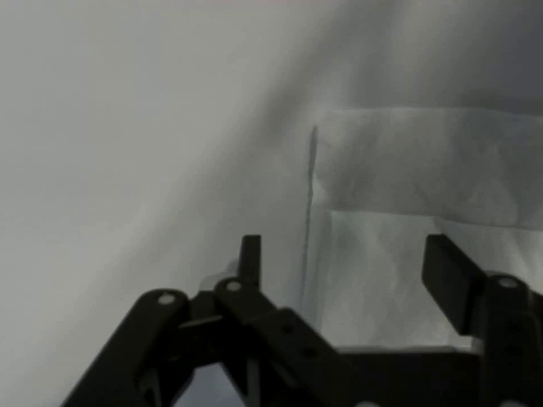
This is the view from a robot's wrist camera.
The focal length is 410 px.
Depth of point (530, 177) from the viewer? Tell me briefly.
The z-distance from the camera to point (530, 177) is 171 millimetres.
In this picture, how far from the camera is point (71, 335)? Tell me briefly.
Relative to the camera, point (71, 335) sits at a depth of 195 millimetres.
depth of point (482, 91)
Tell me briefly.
In camera coordinates, point (482, 91) has a depth of 154 millimetres.
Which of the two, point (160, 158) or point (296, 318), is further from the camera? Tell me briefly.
Between point (296, 318) and point (160, 158), the one that lies farther from the camera is point (160, 158).
